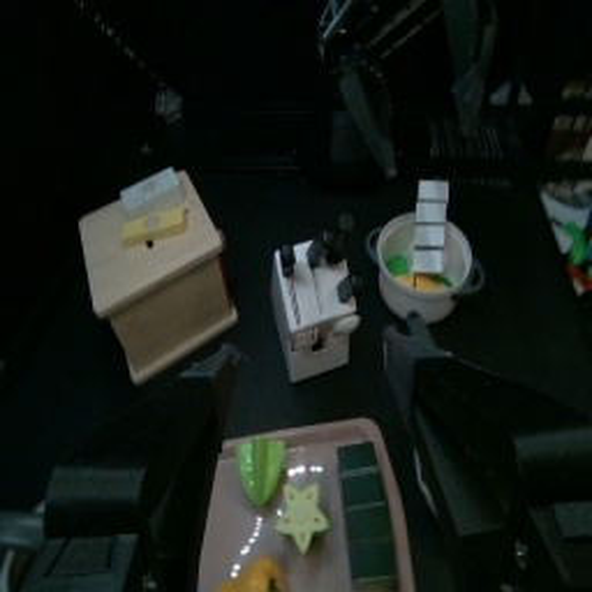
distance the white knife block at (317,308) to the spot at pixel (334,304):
18 millimetres
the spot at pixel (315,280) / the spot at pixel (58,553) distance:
344 millimetres
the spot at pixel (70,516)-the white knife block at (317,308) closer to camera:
the spot at pixel (70,516)
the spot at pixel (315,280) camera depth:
402 millimetres
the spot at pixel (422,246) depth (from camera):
491 millimetres
